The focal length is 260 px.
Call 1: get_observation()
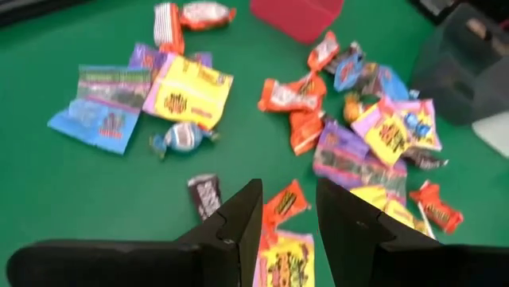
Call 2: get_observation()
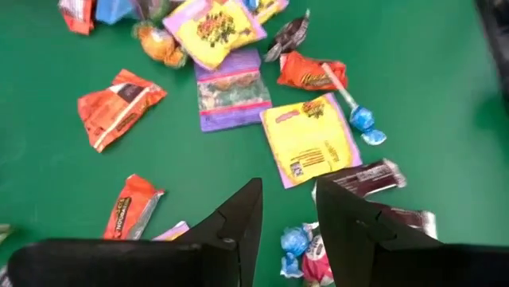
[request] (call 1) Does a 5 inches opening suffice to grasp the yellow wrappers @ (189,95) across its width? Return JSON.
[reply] {"result": true}
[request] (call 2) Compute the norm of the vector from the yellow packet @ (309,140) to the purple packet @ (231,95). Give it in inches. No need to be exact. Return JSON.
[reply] {"result_in": 4}
